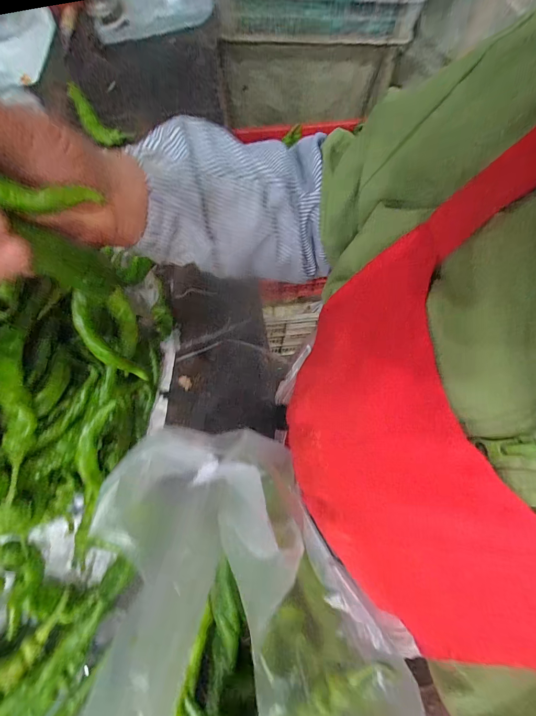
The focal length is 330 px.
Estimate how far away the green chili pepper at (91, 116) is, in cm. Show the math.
Edges: (67, 84), (127, 142)
Physical size: about 17.5 cm
Size in pixels = sqrt((127 - 67)^2 + (142 - 84)^2) = 83 px
Depth = focal length * physical size / size in pixels = 330 * 17.5 / 83 = 69.6 cm
